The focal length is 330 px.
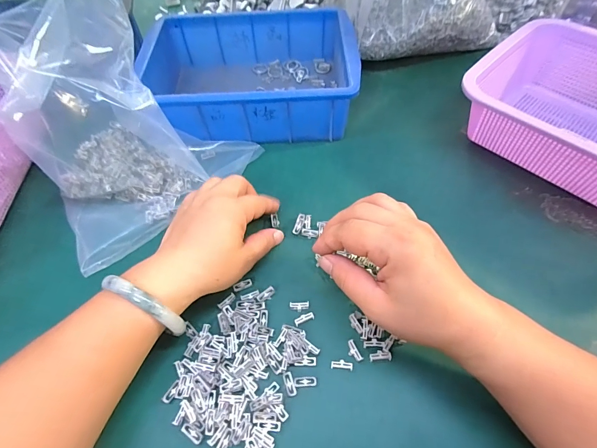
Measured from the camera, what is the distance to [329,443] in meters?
0.229

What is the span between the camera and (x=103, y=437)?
9.14 inches

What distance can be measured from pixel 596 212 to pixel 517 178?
0.246 ft

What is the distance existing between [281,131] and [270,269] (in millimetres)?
164

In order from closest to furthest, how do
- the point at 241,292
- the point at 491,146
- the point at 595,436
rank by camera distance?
the point at 595,436
the point at 241,292
the point at 491,146

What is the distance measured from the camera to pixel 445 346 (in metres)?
0.196

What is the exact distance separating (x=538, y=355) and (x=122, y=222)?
352 mm

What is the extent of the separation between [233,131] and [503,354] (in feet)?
1.055

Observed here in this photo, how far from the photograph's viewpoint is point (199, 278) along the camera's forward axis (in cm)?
24.4

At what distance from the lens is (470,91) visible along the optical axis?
1.071ft

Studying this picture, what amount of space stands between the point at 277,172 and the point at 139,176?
145mm

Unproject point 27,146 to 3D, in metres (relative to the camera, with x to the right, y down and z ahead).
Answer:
(-0.263, -0.075, 0.321)

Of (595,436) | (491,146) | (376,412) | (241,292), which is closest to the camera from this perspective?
(595,436)

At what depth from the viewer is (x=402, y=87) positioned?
0.446 m

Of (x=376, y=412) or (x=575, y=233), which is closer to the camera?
(x=376, y=412)

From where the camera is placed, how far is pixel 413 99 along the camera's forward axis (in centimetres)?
43.0

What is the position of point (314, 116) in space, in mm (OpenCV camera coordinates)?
(17, -116, 359)

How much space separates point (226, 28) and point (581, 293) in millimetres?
485

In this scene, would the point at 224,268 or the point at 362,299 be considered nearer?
the point at 362,299

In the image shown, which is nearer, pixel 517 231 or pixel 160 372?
pixel 160 372

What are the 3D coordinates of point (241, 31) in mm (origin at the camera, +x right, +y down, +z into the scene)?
(-76, -253, 437)

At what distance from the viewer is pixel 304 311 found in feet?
0.921

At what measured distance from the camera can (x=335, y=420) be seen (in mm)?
237
